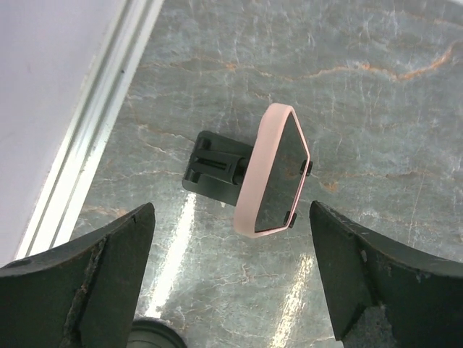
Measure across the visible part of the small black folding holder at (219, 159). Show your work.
Actual size ~ 6.9 cm
Edge pixels: (207, 196), (227, 138)
Apparent size = sqrt((227 - 207)**2 + (196 - 138)**2) = 61 px
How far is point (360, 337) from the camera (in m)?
0.09
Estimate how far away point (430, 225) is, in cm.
33.3
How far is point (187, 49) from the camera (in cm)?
33.0
